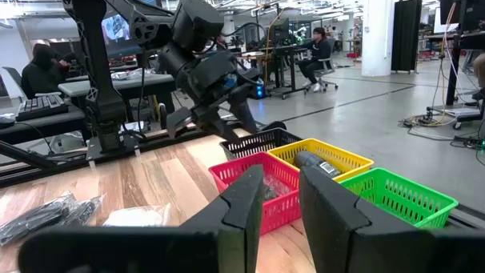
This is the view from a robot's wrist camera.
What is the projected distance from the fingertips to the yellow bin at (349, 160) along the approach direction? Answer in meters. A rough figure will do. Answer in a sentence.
Only counting the approach direction, the yellow bin at (349, 160) is forward of the fingertip plane by 0.31 meters.

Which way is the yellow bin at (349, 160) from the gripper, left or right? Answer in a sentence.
With respect to the fingers, the yellow bin at (349, 160) is located on the right.

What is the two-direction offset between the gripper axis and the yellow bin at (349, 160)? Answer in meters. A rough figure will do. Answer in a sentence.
The in-plane displacement from the gripper axis to the yellow bin at (349, 160) amounts to 0.15 meters right and 0.15 meters down.

